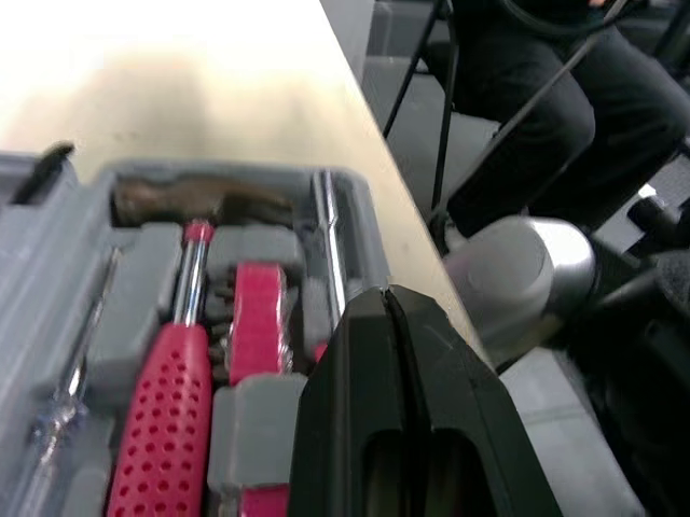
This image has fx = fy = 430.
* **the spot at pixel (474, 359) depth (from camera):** 6.8cm.
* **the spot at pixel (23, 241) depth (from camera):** 14.6cm.
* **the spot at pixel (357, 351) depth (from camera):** 6.9cm.
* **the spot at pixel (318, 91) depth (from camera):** 27.9cm.
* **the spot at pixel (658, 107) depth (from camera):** 91.0cm.
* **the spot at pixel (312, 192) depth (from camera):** 18.9cm.
